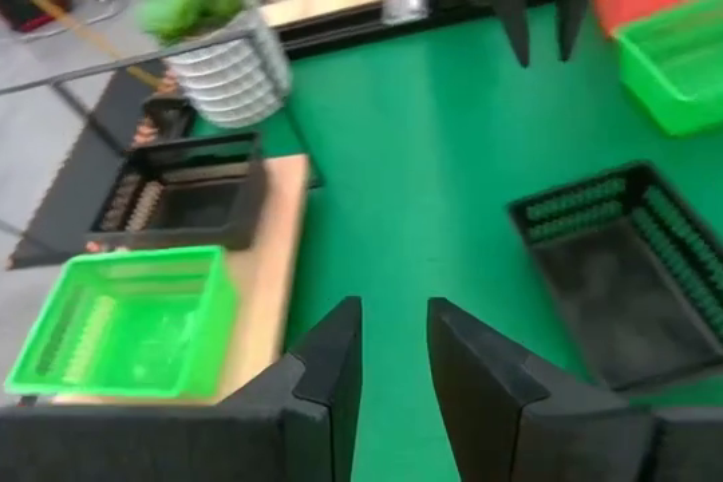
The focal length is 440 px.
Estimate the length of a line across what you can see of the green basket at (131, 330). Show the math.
Real size ≈ 15.1 cm
Edges: (36, 322), (232, 322)
Apparent size = 232 - 36 = 196 px
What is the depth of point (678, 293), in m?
0.32
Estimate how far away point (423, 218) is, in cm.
41.6
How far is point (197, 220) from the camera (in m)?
0.43
